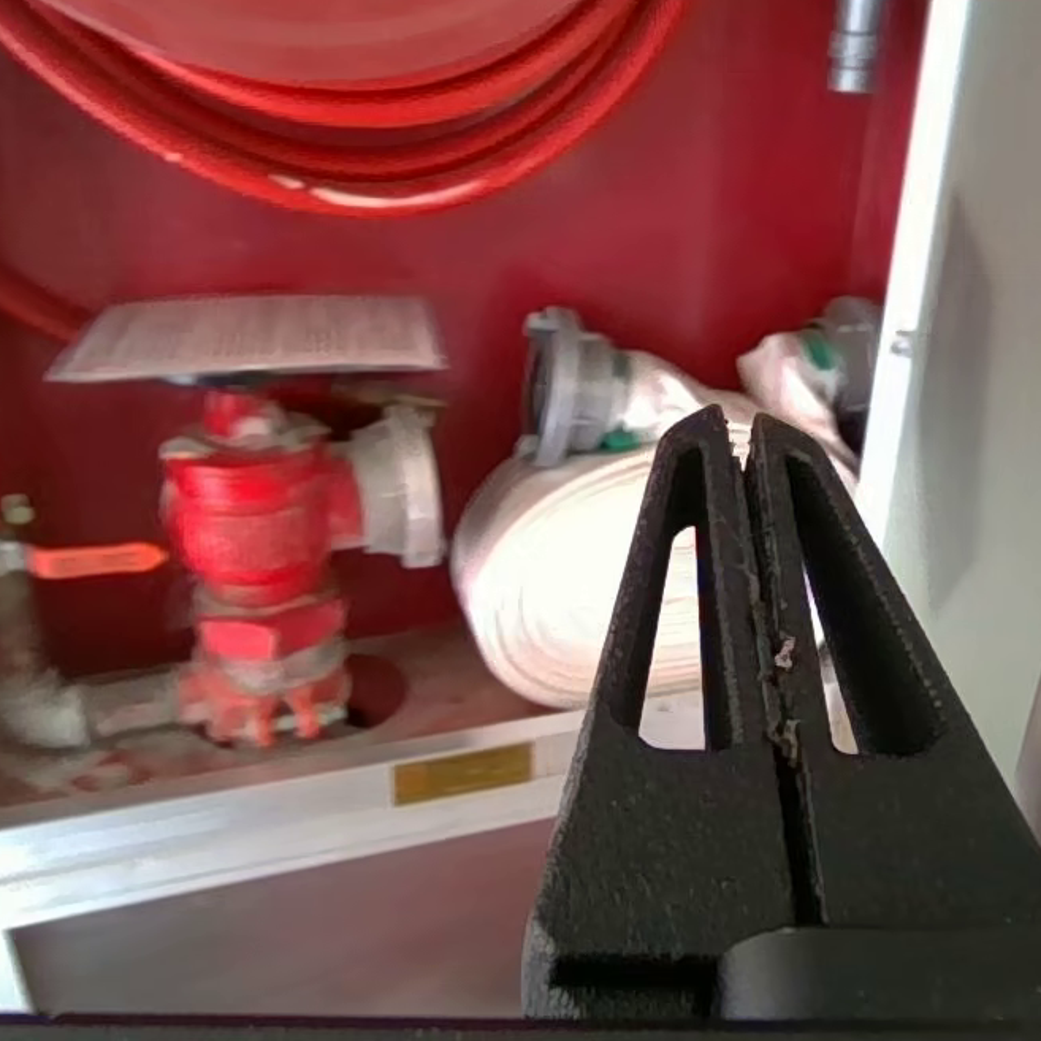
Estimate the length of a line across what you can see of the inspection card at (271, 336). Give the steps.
Physical size ~ 19.5 cm
Endpoints: (70, 346), (436, 329)
Apparent size = sqrt((436 - 70)**2 + (346 - 329)**2) = 366 px
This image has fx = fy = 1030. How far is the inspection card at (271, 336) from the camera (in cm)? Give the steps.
Depth = focal length * physical size / apparent size = 1030 * 19.5 / 366 = 54.9 cm
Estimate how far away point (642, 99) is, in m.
0.689
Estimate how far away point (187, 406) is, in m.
0.658
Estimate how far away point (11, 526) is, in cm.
60.2
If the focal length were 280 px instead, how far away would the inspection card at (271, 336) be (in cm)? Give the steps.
Depth = focal length * physical size / apparent size = 280 * 19.5 / 366 = 14.9 cm
